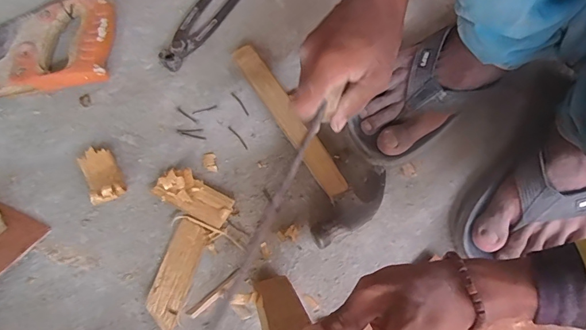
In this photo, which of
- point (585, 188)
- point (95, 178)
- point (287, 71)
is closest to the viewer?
point (585, 188)

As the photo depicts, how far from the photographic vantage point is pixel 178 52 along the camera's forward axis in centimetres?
47.1

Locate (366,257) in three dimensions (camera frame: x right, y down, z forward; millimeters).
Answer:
(78, 98, 423)

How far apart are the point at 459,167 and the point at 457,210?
0.052 metres

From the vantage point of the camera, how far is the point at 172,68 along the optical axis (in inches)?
18.49

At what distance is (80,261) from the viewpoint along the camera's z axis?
415mm

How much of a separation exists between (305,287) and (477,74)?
0.283 meters

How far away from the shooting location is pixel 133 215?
0.430m

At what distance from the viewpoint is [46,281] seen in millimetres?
409

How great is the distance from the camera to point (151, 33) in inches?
19.48

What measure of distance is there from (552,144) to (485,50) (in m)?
0.119

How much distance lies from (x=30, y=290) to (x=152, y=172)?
0.547 feet

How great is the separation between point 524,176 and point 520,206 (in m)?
0.031

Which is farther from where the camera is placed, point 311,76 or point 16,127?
point 16,127

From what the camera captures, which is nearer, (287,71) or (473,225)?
(473,225)

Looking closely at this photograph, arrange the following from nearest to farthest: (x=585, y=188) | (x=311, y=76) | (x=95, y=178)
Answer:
(x=311, y=76), (x=585, y=188), (x=95, y=178)

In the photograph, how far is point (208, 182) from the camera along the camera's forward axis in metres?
0.443

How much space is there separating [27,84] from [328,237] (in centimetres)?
37.2

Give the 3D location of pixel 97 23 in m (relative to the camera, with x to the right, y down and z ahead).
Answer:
(-0.227, -0.164, 0.464)

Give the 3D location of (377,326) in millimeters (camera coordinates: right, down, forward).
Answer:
(54, 104, 258)

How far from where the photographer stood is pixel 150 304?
0.398 meters

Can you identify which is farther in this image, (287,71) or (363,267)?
(287,71)

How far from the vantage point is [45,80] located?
1.445ft
